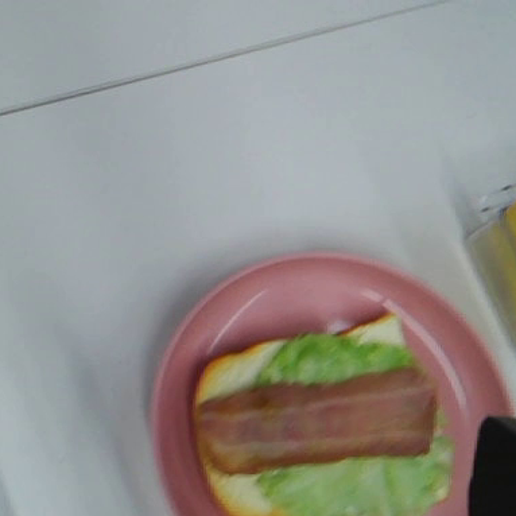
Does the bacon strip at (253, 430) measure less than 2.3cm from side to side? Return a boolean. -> false
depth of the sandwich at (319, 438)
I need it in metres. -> around 0.360m
